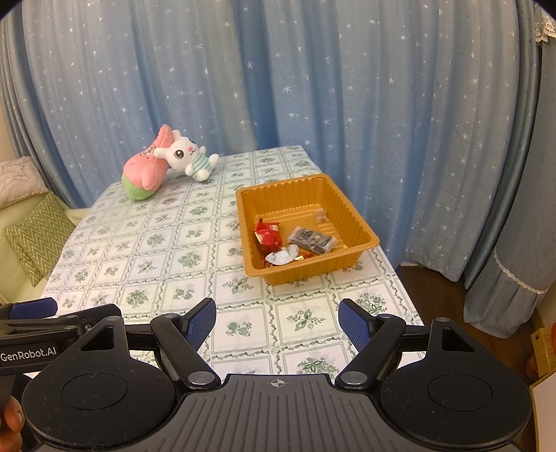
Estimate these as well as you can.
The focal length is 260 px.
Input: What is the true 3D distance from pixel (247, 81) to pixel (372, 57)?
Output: 17.6 inches
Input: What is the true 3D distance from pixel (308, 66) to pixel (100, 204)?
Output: 33.8 inches
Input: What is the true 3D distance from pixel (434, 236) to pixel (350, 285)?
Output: 41.2 inches
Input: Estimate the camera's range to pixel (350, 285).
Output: 15.9 inches
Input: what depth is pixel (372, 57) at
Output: 27.0 inches
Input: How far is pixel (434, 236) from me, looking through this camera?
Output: 46.3 inches
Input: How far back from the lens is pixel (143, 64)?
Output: 31.7 inches
